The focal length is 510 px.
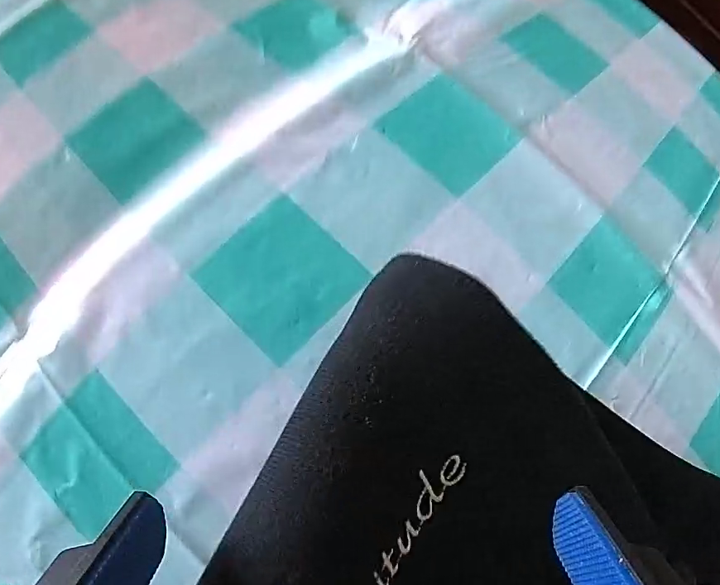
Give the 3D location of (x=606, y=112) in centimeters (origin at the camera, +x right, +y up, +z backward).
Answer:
(14.8, 11.4, -27.2)

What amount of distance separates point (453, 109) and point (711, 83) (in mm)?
237

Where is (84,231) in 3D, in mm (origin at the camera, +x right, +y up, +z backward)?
(-131, 33, -218)

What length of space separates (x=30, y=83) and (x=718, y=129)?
1.471ft

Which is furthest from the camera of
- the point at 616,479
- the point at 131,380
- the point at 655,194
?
the point at 655,194

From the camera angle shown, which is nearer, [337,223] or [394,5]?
[337,223]

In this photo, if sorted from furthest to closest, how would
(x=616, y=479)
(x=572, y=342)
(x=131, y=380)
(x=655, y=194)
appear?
(x=655, y=194) > (x=572, y=342) > (x=131, y=380) > (x=616, y=479)

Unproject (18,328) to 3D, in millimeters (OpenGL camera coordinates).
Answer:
(-160, -11, -200)

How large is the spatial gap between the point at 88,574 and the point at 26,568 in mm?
156

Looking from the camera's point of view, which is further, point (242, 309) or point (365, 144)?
point (365, 144)

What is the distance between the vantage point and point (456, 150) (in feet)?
0.81

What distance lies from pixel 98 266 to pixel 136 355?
0.156ft

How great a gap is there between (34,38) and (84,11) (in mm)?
36

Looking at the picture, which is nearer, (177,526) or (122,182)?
(177,526)

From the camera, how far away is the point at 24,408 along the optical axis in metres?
0.19

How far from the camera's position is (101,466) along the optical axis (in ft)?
0.61

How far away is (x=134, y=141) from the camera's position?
0.772 feet

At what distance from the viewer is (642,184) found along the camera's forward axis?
0.26 metres

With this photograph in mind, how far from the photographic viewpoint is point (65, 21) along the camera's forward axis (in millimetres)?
250

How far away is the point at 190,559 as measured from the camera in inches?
7.02

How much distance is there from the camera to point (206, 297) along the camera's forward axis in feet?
0.70

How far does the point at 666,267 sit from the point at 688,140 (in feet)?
0.35

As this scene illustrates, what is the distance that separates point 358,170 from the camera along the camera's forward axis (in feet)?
0.78
